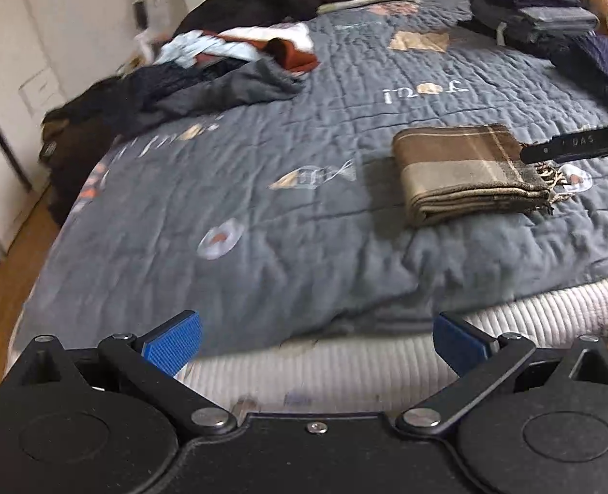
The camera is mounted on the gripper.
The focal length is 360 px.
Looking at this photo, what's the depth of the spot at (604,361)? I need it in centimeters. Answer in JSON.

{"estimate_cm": 6.6}

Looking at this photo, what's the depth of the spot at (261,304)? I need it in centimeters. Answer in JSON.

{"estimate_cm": 42.5}

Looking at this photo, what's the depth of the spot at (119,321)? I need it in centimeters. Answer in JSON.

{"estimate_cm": 44.4}

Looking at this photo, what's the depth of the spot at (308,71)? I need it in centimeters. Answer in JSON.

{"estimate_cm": 89.8}

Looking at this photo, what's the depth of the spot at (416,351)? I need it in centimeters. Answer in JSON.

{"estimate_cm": 36.2}

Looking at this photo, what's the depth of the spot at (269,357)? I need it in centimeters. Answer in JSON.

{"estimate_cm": 39.2}

